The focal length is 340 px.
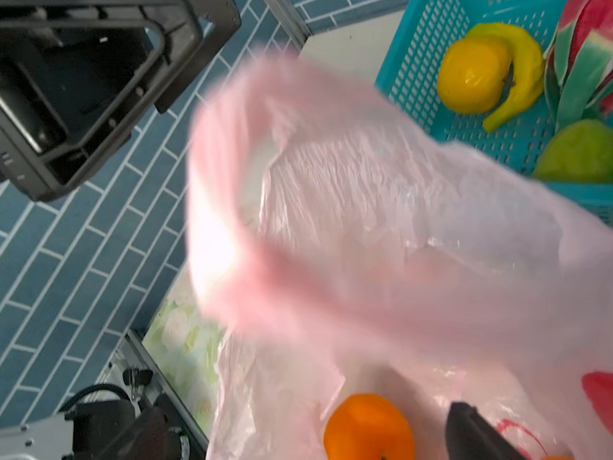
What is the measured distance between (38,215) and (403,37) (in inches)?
24.01

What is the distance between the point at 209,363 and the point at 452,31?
542mm

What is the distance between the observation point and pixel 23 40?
0.111 meters

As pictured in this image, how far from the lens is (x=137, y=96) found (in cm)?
11.8

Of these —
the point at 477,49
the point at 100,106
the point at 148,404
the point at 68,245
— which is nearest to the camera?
the point at 100,106

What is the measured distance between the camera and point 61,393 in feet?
2.071

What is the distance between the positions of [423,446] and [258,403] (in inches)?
6.38

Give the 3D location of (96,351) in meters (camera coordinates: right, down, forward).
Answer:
(-0.416, 0.226, 0.658)

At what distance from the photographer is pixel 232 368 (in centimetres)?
22.9

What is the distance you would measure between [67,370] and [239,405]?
1.933ft

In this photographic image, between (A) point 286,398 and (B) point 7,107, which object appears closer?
(B) point 7,107

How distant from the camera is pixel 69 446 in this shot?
0.326 meters

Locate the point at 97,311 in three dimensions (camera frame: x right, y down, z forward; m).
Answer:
(-0.406, 0.148, 0.645)

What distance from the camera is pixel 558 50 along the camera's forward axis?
30.7 centimetres

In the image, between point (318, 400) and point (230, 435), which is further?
point (318, 400)

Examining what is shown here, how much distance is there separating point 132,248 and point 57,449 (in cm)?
39.9

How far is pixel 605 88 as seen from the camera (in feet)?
0.942

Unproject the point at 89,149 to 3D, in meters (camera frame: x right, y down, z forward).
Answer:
(-0.078, -0.027, 0.120)

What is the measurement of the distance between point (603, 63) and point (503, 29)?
11.7 centimetres

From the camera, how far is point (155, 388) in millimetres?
555

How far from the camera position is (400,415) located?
0.288 m

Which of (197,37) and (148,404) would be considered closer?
(197,37)

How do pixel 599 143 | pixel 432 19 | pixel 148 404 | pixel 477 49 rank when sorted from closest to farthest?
pixel 599 143
pixel 477 49
pixel 432 19
pixel 148 404
